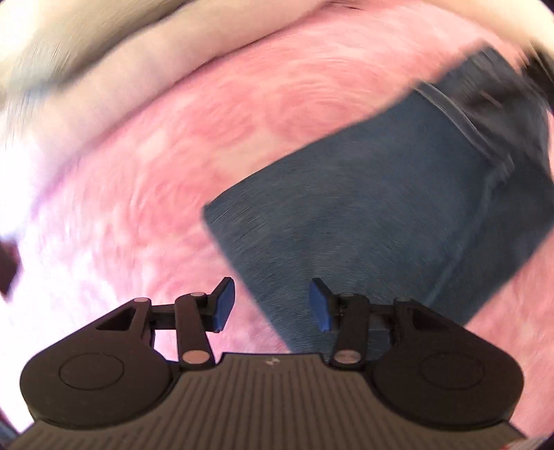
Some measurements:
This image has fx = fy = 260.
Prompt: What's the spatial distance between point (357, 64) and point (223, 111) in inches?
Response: 8 inches

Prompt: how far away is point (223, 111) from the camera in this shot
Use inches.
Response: 11 inches

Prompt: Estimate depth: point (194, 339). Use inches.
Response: 3 inches

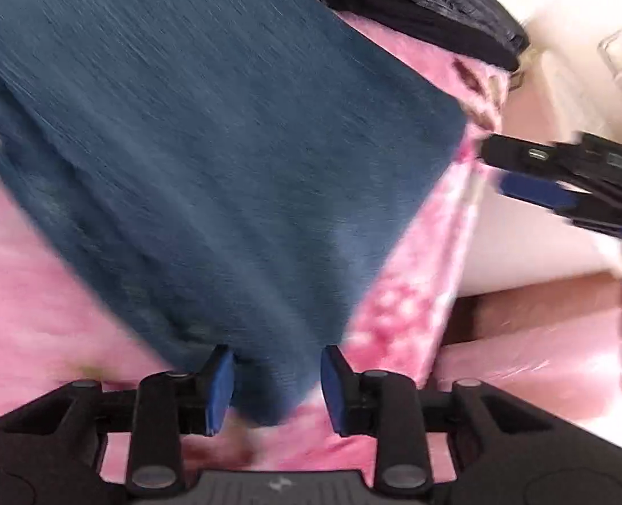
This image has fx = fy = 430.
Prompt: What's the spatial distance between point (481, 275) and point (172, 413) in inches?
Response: 39 inches

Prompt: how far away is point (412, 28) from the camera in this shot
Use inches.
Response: 15 inches

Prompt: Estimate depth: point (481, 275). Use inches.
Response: 38 inches

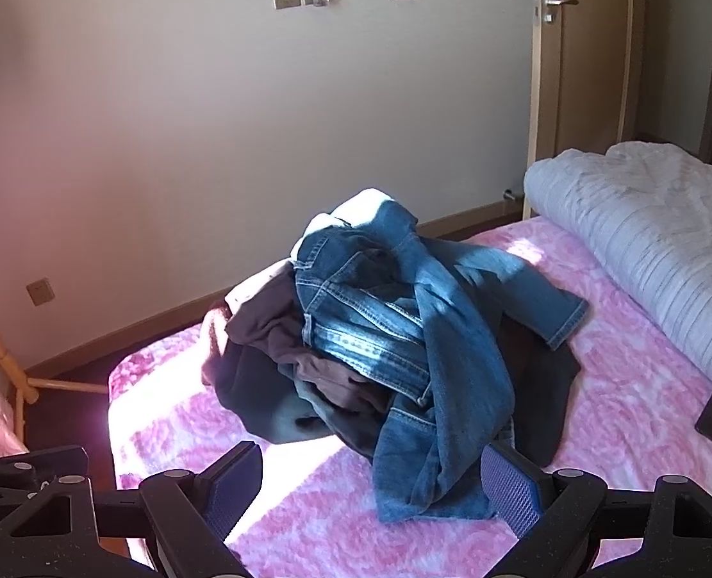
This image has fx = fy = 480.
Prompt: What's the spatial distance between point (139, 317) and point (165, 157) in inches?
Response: 24 inches

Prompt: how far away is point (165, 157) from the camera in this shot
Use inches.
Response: 55 inches

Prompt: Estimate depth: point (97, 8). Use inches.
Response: 42 inches

